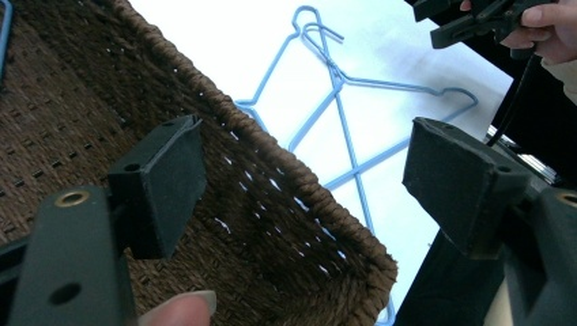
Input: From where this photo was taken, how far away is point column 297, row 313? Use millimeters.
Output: 166 mm
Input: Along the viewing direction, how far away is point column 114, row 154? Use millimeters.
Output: 219 mm
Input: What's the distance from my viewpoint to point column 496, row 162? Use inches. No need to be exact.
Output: 3 in
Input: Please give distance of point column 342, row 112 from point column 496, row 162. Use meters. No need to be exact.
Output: 0.26 m
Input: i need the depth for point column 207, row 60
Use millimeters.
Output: 303 mm
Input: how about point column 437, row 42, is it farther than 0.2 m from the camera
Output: yes
